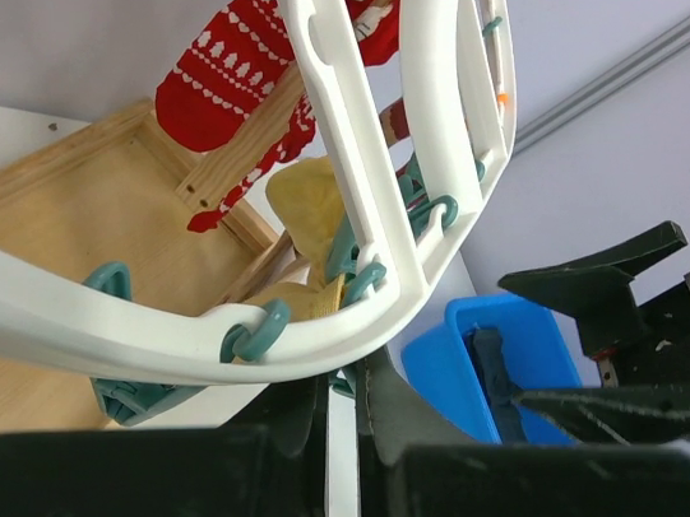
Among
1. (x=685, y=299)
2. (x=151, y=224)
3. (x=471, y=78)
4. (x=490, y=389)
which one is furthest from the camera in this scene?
(x=490, y=389)

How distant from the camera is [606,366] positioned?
371 millimetres

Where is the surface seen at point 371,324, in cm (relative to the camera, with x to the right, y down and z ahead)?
(0.7, 1.6, 12.3)

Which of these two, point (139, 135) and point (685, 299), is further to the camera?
point (139, 135)

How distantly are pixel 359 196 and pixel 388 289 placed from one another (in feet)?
0.086

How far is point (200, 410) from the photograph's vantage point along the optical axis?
50.8 cm

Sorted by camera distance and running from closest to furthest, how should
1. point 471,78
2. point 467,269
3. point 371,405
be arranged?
1. point 371,405
2. point 471,78
3. point 467,269

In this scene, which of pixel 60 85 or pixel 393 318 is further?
pixel 60 85

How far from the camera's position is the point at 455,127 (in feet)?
0.615

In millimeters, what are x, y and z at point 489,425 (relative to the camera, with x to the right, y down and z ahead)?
(179, 209, 612)

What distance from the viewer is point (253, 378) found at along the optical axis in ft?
0.295

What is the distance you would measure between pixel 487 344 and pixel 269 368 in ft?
2.718

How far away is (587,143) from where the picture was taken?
33.70 inches

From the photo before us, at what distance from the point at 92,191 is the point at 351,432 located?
53.4cm

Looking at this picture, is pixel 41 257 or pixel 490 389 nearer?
pixel 41 257

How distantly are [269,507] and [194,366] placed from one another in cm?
4.7

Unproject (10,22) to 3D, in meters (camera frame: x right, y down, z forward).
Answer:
(-0.294, -0.208, 0.439)

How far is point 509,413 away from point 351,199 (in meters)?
0.816

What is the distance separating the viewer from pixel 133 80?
1.776 ft

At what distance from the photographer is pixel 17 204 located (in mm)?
467

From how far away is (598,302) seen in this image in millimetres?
383

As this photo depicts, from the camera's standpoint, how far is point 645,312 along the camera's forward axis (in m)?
0.364

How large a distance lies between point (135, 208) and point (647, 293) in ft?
2.490
